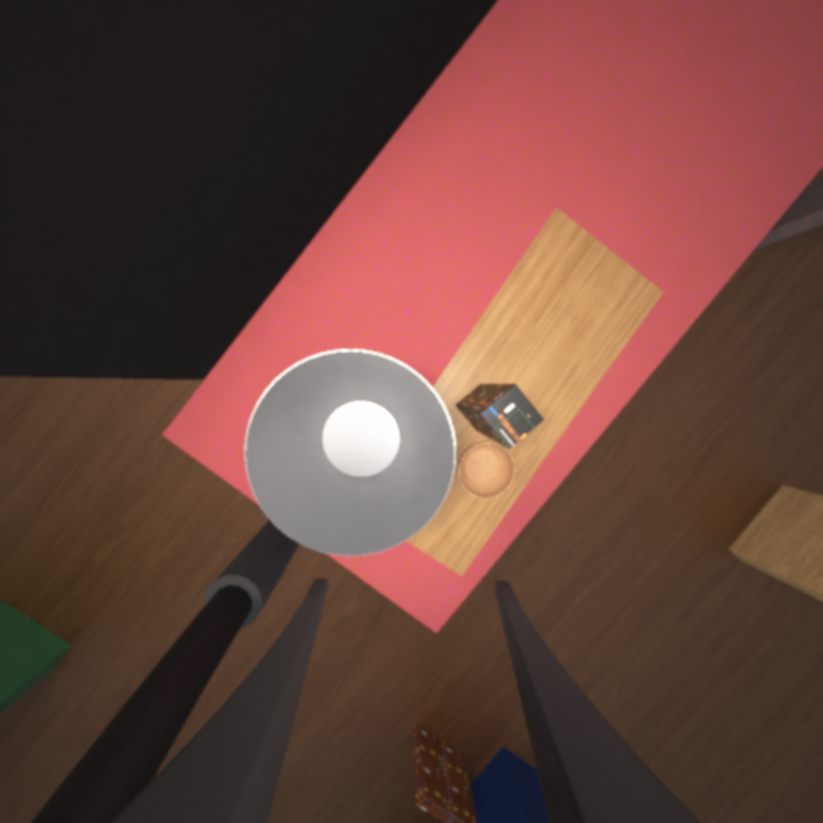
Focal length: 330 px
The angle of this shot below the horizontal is 84 deg.
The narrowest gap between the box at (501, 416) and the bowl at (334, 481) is 30 mm.
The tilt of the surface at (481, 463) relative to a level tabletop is 0 deg.
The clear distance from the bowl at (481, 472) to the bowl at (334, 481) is 65 mm.
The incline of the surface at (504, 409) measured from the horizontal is 0 deg.
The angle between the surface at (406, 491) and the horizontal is 59 deg.
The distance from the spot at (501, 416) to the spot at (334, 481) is 272 mm.
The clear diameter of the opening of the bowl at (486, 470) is 84 mm.
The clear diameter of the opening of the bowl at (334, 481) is 253 mm.
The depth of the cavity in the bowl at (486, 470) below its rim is 31 mm.
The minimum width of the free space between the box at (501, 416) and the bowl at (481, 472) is 14 mm.
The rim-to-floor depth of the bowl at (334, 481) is 117 mm.
